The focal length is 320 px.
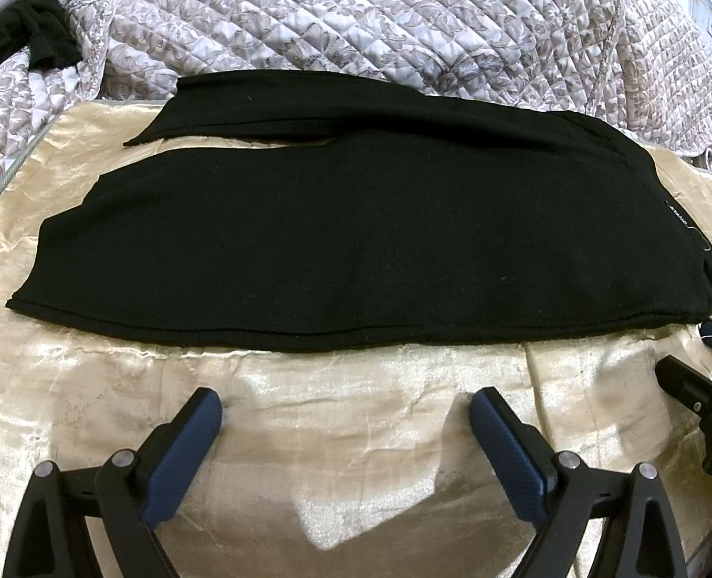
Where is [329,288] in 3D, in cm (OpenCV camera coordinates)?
(-1.1, 0.0, 13.5)

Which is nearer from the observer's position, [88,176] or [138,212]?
[138,212]

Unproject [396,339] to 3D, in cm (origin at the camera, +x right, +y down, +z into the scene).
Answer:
(1.6, 1.9, 12.1)

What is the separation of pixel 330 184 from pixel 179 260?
0.317 ft

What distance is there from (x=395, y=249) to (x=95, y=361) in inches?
5.95

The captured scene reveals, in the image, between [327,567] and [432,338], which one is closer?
[327,567]

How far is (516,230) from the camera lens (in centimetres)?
16.1

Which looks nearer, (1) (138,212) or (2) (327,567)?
(2) (327,567)

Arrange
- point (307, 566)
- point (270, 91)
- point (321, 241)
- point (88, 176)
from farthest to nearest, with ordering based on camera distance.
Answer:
1. point (270, 91)
2. point (88, 176)
3. point (321, 241)
4. point (307, 566)

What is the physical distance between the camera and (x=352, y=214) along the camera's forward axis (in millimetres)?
167

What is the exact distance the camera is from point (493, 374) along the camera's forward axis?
11.4 centimetres

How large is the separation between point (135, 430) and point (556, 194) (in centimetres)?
28.1

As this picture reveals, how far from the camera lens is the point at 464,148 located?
235 mm

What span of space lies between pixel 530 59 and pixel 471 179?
33.8 centimetres

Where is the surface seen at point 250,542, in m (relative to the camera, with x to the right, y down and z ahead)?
(-0.032, 0.078, 0.073)

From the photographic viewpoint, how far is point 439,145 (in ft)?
0.757

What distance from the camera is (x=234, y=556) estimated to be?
68 millimetres

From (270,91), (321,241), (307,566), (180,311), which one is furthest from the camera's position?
(270,91)

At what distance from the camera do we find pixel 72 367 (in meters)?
0.103

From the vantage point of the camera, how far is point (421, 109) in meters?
0.238

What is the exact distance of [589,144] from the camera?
271mm

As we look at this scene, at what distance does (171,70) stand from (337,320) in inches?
15.72

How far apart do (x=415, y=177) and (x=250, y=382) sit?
0.504 feet
